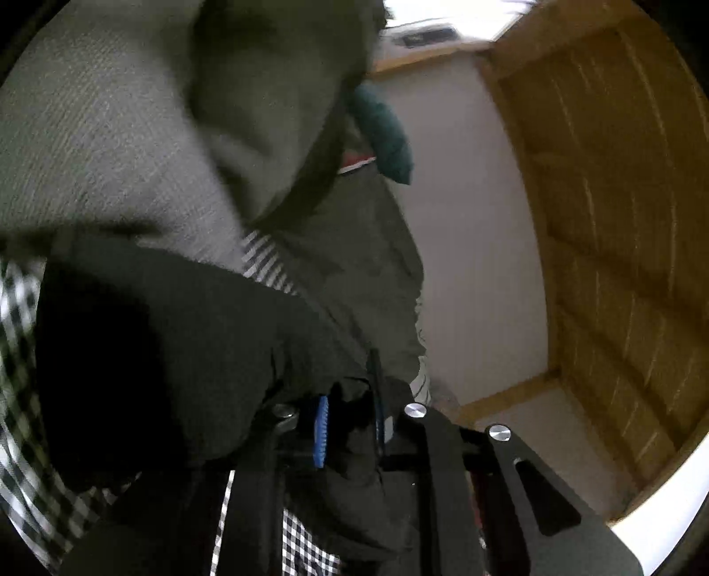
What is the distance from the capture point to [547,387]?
132.4 centimetres

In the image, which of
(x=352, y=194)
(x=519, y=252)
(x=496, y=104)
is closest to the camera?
(x=352, y=194)

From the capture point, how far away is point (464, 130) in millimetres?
942

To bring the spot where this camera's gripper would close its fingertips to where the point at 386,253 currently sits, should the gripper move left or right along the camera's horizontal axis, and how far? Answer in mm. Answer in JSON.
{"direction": "right", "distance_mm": 61}

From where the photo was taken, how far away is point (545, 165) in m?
0.87

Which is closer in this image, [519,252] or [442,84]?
[442,84]

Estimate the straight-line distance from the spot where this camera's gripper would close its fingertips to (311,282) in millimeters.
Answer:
235

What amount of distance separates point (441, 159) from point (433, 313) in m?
0.72

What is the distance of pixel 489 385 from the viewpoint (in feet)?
4.78

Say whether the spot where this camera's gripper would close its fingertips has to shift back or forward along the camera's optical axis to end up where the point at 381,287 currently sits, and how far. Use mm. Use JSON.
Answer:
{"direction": "forward", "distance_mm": 309}

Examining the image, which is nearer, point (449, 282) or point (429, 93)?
point (429, 93)

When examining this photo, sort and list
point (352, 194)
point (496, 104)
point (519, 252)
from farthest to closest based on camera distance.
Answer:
point (519, 252)
point (496, 104)
point (352, 194)

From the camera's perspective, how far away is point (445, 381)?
4.645 ft

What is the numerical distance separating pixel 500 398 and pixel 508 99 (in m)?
1.67

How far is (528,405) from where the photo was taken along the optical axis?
1.32 meters

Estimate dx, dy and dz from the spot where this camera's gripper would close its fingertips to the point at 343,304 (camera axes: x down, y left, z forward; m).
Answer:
(-0.025, 0.010, 0.245)

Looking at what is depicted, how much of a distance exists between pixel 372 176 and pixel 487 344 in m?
1.22

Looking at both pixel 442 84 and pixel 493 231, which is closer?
pixel 442 84

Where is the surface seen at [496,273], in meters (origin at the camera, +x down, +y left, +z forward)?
(-0.114, -0.704, 1.183)

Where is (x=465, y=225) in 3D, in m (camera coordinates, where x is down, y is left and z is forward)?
(-0.320, -0.509, 1.111)

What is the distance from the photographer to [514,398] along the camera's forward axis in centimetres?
140.8

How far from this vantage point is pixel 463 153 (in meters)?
0.99

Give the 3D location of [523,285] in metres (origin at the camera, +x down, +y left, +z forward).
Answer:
(-0.059, -0.877, 1.194)

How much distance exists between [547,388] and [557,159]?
132.3cm

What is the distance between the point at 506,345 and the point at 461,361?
28.2 centimetres

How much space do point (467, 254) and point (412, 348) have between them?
2.718 ft

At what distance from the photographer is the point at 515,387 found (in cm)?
145.4
